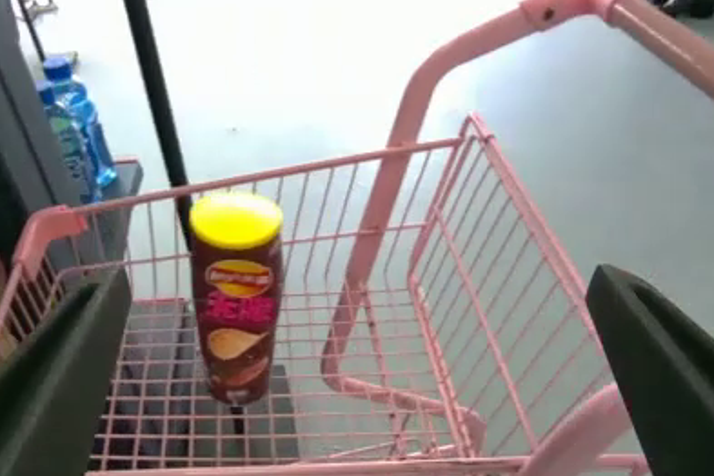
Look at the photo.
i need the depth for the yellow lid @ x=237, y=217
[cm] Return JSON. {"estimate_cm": 43.8}
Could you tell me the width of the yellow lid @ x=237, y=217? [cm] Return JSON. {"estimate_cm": 6.4}
